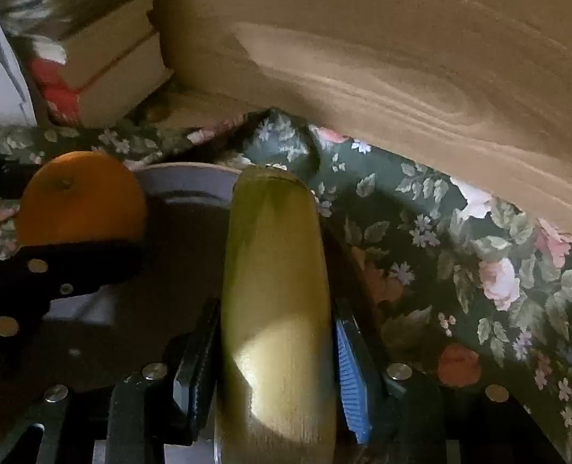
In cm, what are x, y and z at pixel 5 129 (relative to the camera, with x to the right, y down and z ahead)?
(-22.2, -8.2, 18.4)

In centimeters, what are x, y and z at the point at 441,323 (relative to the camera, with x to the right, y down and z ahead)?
(8.0, 4.7, 15.3)

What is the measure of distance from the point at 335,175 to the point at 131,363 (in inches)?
6.51

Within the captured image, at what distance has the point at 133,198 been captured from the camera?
130 millimetres

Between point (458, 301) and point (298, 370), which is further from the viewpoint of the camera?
point (458, 301)

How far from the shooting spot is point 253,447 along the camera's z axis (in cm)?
7.4

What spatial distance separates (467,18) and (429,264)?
0.143 m

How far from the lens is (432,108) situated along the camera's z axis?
0.629ft

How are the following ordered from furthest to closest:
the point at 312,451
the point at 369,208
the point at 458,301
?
1. the point at 369,208
2. the point at 458,301
3. the point at 312,451

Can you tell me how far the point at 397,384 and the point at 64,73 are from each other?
258mm

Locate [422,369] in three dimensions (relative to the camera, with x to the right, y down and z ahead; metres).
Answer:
(0.064, 0.064, 0.137)

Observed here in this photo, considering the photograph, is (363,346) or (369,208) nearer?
(363,346)

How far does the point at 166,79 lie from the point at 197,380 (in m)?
0.279

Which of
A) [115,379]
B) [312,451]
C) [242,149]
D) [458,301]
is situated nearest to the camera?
[312,451]

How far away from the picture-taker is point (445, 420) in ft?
0.209

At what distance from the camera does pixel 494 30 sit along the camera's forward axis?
5.22 inches

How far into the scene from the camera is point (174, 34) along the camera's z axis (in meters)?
0.238

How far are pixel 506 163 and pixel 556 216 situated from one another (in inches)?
2.39

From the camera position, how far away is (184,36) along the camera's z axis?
23.6 centimetres

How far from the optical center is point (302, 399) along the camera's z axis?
0.083m

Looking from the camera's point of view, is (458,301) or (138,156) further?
(138,156)

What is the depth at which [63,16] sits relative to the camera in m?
0.141

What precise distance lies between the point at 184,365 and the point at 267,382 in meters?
0.022
